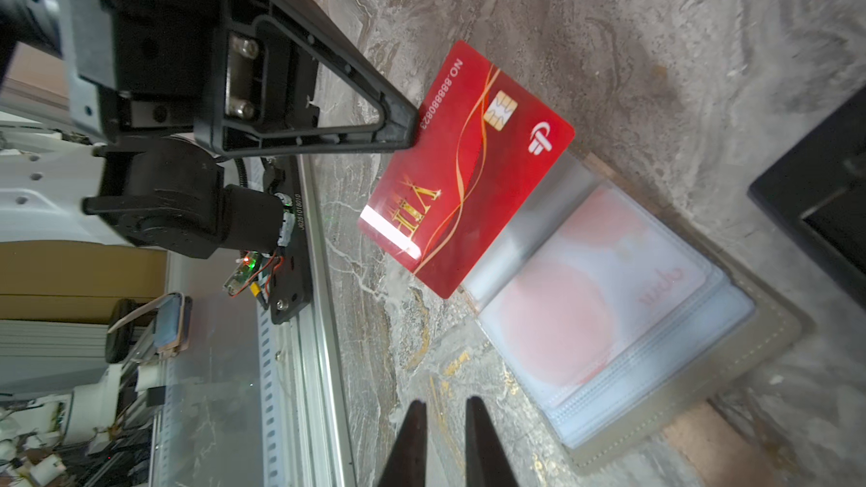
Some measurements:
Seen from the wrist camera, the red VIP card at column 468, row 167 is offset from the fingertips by 1 cm to the right.
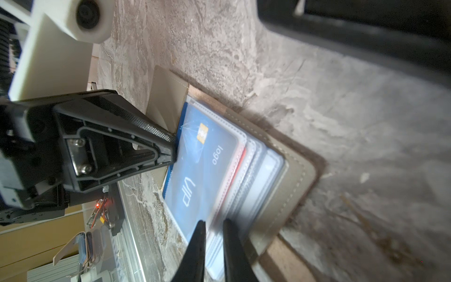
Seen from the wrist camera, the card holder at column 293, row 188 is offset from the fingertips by 4 cm to the right.
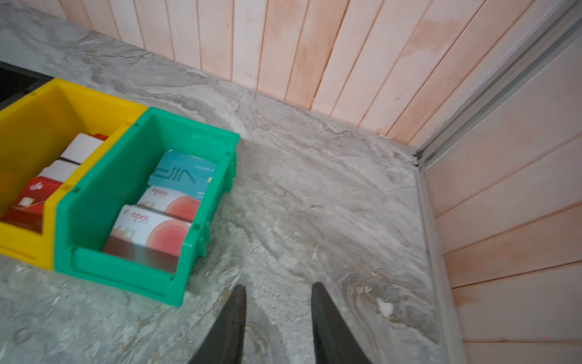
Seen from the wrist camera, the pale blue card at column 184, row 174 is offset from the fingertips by 12 cm to the left.
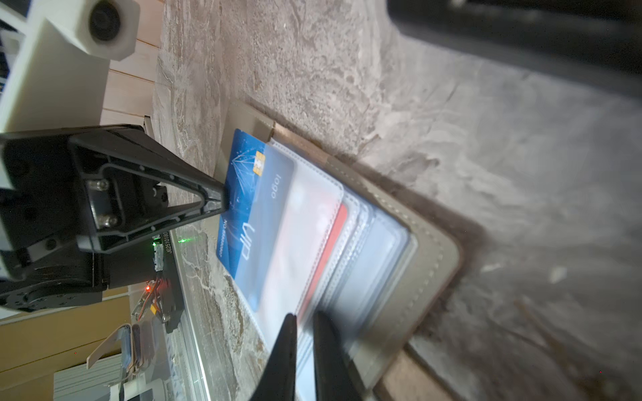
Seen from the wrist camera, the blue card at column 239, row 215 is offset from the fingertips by 4 cm to the left.
